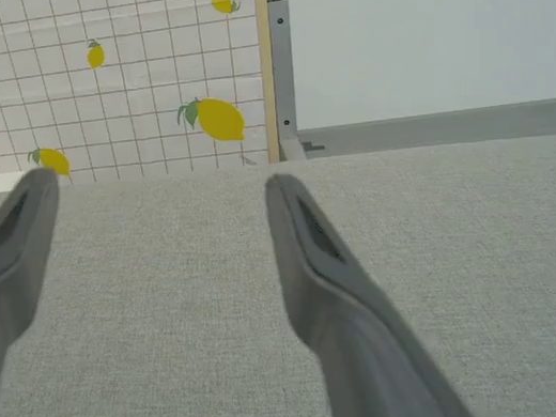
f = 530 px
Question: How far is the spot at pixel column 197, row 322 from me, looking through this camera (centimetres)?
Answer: 29.5 cm

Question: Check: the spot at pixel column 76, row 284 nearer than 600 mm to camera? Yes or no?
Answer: yes

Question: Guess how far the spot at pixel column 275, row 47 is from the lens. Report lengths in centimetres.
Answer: 89.6 cm

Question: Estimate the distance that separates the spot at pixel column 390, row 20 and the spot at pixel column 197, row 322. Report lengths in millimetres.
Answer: 887 mm

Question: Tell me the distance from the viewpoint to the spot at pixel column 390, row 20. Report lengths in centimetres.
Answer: 103.7 cm

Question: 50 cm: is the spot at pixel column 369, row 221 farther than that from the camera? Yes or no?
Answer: no

